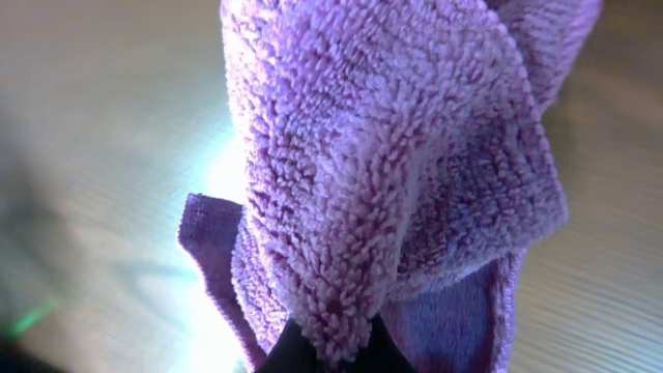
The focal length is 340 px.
**How far is the spot at pixel x=89, y=349 from where the picture was taken?
Options: 23.7 in | 12.4 in | 3.4 in | 6.5 in**
12.4 in

**Is it the case that the spot at pixel x=579, y=324 is closer to the camera than the spot at pixel x=45, y=327?
Options: Yes | No**
Yes

**Find the real distance, not the image one, between the spot at pixel x=32, y=260 and the spot at pixel x=30, y=288.
Options: 1.3 in | 2.7 in**
1.3 in

**In this image, which is closer: the spot at pixel x=32, y=260 or the spot at pixel x=595, y=81?
Options: the spot at pixel x=32, y=260 | the spot at pixel x=595, y=81**
the spot at pixel x=595, y=81

